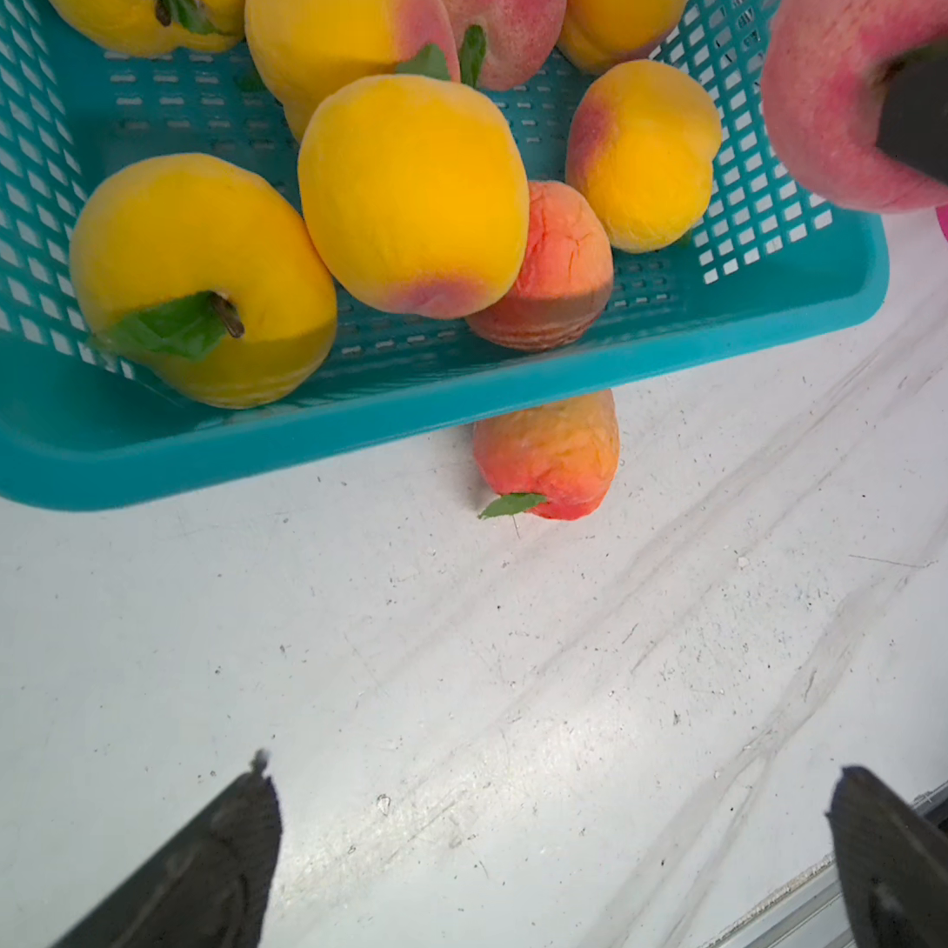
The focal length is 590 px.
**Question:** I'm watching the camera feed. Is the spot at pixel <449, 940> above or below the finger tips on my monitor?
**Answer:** Below.

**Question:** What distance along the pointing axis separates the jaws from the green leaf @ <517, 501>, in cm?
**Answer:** 16.1

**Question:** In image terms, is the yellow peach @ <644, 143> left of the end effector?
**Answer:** No.

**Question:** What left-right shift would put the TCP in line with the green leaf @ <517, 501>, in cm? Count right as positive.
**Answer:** -0.8

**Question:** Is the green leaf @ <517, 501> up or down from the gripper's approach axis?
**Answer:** down

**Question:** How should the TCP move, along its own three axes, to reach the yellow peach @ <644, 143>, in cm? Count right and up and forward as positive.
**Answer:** (4.9, 8.9, 23.6)

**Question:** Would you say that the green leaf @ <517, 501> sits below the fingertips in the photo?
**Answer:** No.

